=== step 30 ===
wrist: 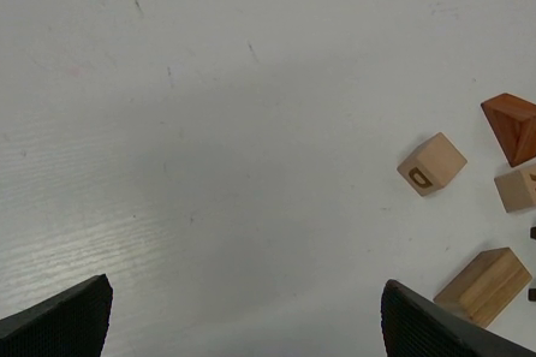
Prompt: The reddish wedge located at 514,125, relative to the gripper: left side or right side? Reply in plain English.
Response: Horizontally, the reddish wedge located at 514,125 is offset from the gripper to the right.

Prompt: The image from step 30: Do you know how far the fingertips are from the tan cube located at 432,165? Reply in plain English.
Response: The tan cube located at 432,165 is located 231 mm from the end effector's fingertips.

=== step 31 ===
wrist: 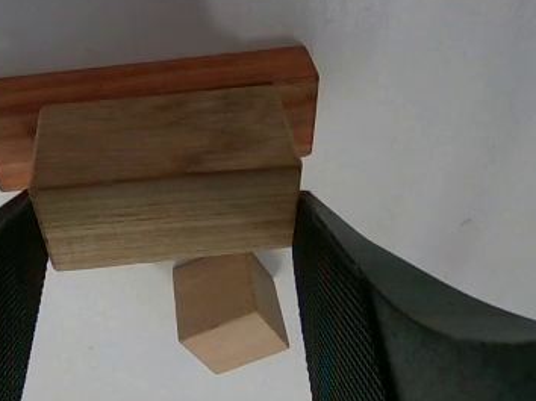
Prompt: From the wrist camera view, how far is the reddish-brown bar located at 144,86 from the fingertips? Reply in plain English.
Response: Distance from the fingertips to the reddish-brown bar located at 144,86: 29 mm.

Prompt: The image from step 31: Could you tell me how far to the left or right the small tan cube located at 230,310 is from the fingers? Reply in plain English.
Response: To be in line with the small tan cube located at 230,310, the fingertips should slide 18 mm right.

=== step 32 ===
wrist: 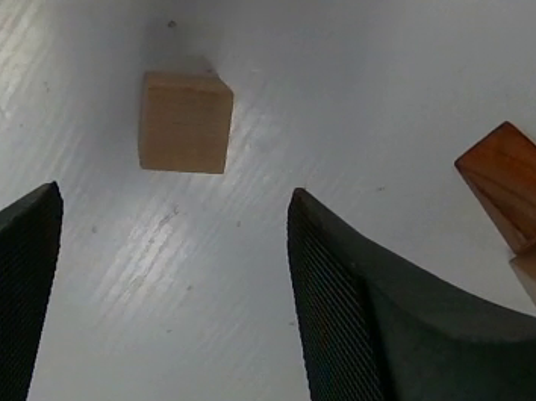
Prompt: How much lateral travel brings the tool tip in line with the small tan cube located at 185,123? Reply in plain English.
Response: The left/right gap between the gripper fingers and the small tan cube located at 185,123 measures 2 mm right.

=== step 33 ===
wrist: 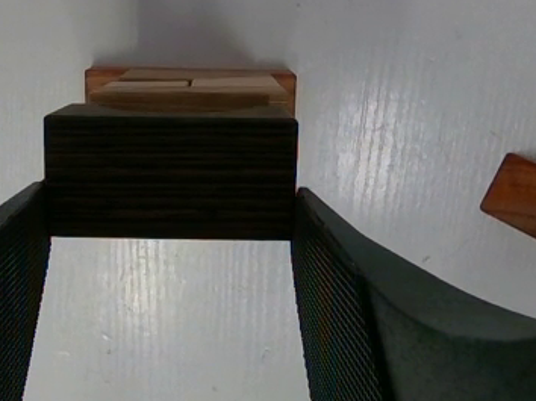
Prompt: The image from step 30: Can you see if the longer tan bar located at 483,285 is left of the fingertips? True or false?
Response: False.

